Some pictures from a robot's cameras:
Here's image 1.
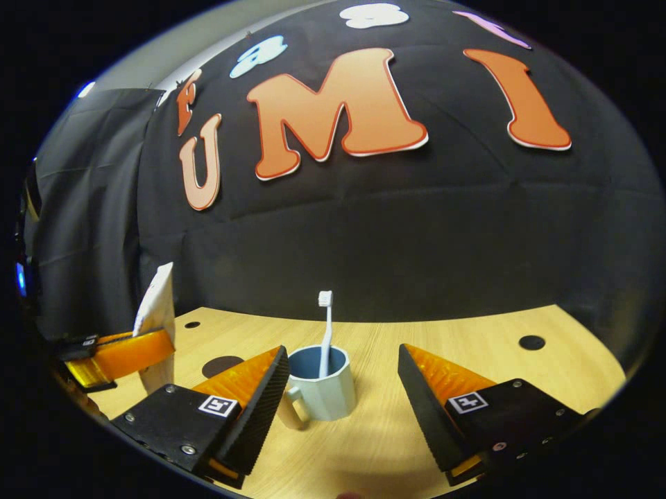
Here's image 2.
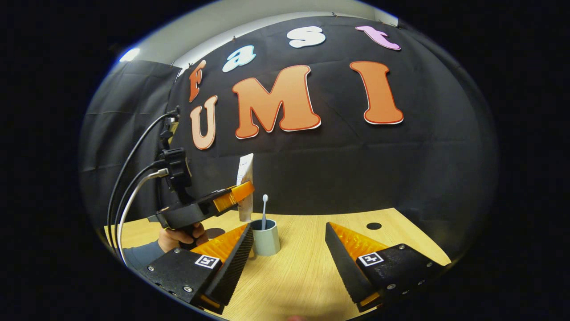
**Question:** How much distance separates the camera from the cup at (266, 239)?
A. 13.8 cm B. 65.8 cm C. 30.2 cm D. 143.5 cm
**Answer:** C

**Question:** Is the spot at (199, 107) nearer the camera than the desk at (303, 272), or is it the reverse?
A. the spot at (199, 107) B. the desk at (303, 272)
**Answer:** B

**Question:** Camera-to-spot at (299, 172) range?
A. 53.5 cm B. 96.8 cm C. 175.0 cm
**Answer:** A

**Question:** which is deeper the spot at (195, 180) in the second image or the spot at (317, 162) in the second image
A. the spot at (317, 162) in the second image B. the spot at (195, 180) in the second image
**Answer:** B

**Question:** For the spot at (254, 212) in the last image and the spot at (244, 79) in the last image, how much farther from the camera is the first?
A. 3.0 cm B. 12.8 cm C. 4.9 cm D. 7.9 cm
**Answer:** B

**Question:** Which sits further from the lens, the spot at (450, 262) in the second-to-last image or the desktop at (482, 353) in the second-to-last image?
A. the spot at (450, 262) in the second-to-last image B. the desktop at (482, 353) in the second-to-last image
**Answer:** A

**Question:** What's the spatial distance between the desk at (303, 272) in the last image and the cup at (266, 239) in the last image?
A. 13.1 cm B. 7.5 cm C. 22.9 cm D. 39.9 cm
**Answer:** A

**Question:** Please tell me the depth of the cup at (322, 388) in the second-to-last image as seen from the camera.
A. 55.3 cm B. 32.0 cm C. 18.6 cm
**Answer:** C

